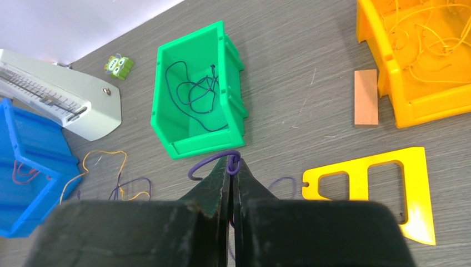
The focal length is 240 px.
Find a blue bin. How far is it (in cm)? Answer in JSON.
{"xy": [33, 143], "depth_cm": 45.4}
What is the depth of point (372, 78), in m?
0.299
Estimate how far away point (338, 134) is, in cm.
30.6
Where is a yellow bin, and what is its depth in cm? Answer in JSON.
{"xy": [414, 30], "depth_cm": 30.7}
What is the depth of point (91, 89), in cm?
46.4
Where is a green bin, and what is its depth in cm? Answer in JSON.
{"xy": [200, 113], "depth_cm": 40.7}
